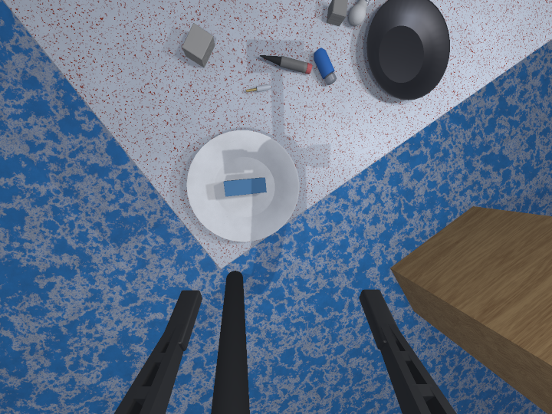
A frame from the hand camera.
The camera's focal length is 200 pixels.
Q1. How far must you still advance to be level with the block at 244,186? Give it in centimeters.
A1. 22.5 cm

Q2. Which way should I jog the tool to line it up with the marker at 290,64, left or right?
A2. right

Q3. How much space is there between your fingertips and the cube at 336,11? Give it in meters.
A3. 0.422 m

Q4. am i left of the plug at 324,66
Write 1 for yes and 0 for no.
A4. 1

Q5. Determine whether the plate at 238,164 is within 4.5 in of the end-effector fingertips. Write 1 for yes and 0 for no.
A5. 0

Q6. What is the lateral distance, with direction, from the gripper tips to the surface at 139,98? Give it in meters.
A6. 0.208 m to the left

